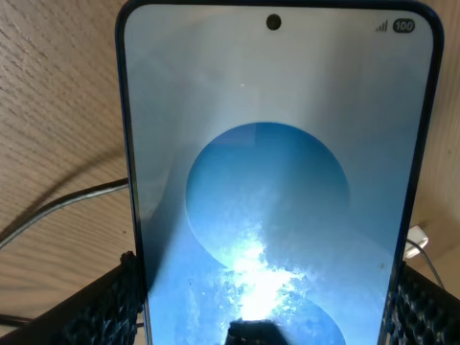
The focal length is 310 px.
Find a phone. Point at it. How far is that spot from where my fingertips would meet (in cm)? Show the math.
Where the fingertips would meet: pixel (262, 283), depth: about 9.5 cm
Phone: pixel (277, 89), depth: about 7.0 cm
Forward = object depth - fingertip depth = 7.0 - 9.5 = -2.5 cm
Right of the fingertips: about 0.4 cm
Down from the fingertips: about -5.2 cm
Straight-line distance = sqrt(forward^2 + right^2 + down^2) = sqrt((-2.5)^2 + 0.4^2 + (-5.2)^2) = 5.8 cm
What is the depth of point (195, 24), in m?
0.066
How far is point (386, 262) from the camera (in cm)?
8.4
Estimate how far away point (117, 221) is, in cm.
20.0
